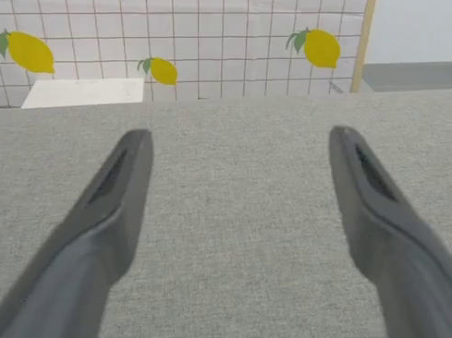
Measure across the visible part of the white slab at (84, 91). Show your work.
Physical size ≈ 21.9 cm
Edges: (28, 94), (143, 88)
Apparent size = √((143 − 28)² + (94 − 88)²) = 115 px
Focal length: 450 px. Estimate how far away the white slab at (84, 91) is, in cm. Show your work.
Distance from the camera = focal length × physical size ÷ apparent size = 450 × 21.9 ÷ 115 = 85.7 cm
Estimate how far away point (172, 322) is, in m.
0.221
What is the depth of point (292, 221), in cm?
28.1
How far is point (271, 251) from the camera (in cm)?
26.0
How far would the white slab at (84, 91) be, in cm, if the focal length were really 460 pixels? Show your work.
Distance from the camera = focal length × physical size ÷ apparent size = 460 × 21.9 ÷ 115 = 87.6 cm
